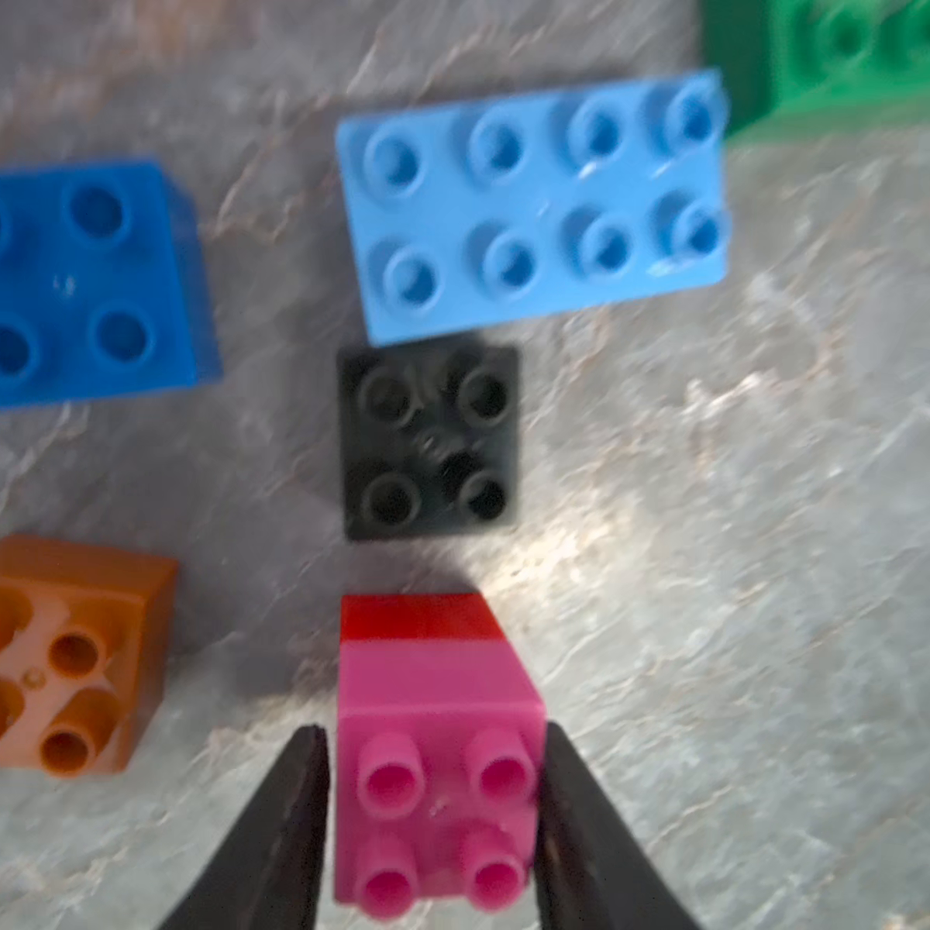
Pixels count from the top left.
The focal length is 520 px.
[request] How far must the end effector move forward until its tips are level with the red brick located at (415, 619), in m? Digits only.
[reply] 0.017
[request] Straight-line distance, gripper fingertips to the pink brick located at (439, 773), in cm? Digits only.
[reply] 1.8
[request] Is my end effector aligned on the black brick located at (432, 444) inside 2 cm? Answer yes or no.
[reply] No.
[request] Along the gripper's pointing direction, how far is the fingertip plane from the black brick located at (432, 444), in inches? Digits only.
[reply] 0.8
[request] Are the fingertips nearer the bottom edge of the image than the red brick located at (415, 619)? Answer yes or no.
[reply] Yes.
